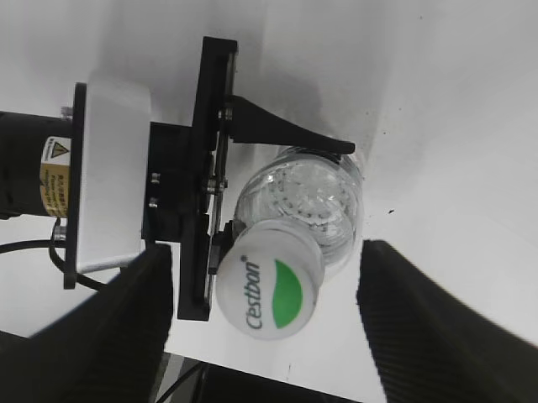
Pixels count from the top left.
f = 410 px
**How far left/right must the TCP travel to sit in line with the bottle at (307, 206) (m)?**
0.018 right

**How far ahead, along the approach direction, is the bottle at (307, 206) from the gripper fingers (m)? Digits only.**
0.052

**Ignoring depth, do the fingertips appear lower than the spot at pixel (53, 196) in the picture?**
yes

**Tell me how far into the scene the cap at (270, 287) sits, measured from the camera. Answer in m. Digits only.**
0.115

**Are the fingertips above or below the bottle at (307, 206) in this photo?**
below

